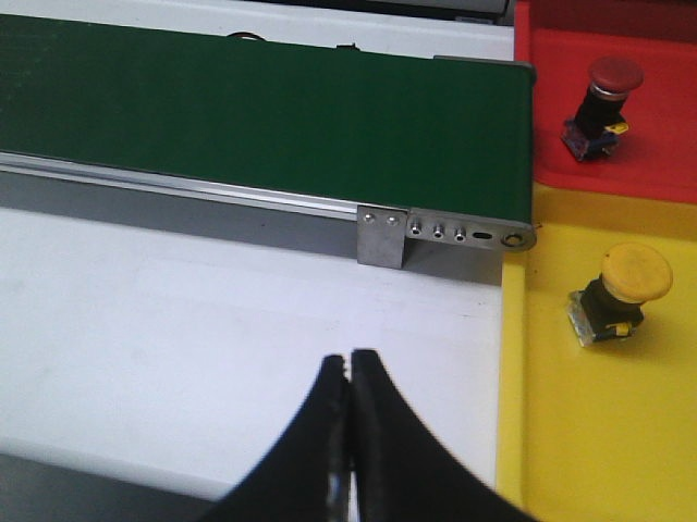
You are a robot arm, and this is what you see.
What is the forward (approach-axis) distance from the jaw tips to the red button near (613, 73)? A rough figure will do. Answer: 32 centimeters forward.
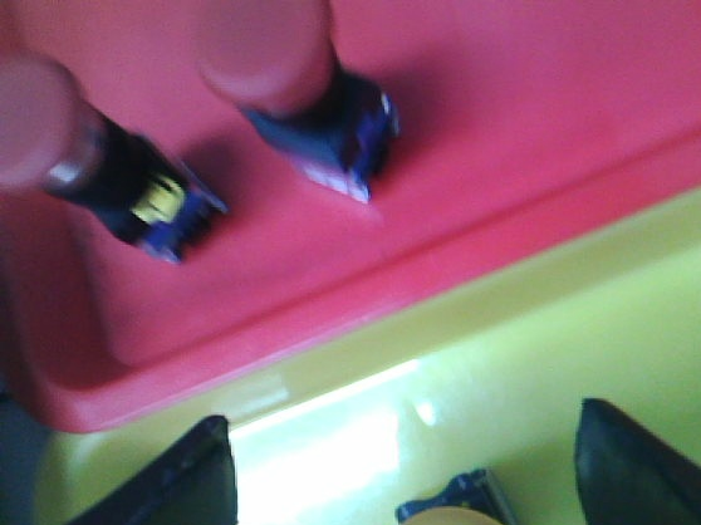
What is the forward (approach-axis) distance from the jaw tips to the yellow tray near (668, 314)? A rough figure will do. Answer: 9 centimeters forward.
